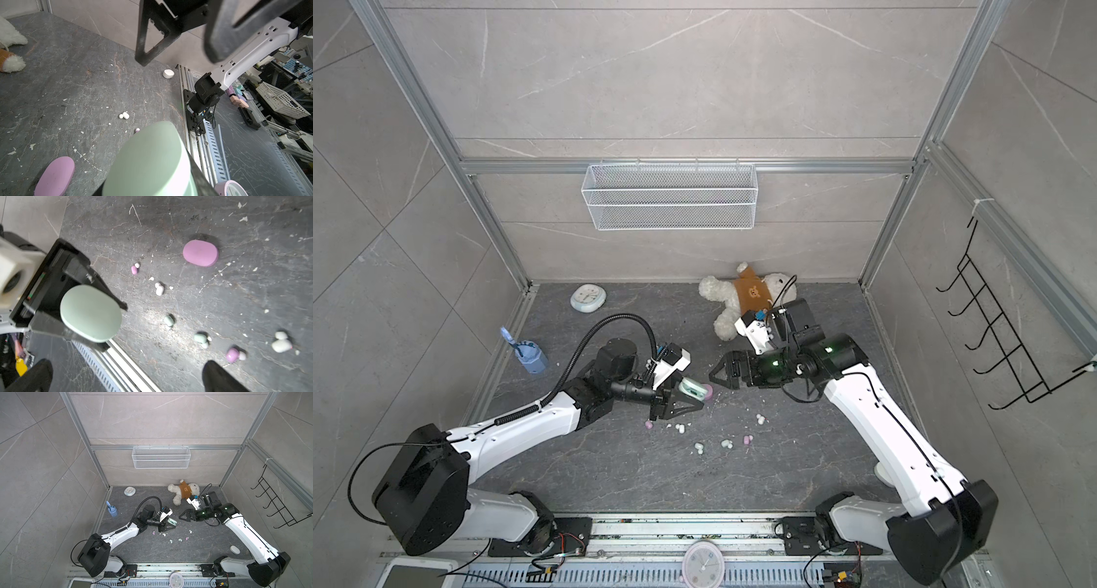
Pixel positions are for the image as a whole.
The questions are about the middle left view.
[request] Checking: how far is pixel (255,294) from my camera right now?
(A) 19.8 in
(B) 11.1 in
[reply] (B) 11.1 in
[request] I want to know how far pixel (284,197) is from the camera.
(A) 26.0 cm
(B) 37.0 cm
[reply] (A) 26.0 cm
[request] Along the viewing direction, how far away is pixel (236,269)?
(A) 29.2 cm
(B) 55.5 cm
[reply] (A) 29.2 cm
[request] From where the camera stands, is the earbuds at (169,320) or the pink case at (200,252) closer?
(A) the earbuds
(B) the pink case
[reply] (B) the pink case
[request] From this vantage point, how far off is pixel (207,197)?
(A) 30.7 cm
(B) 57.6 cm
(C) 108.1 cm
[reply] (A) 30.7 cm
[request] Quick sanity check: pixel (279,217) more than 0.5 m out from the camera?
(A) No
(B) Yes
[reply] (A) No
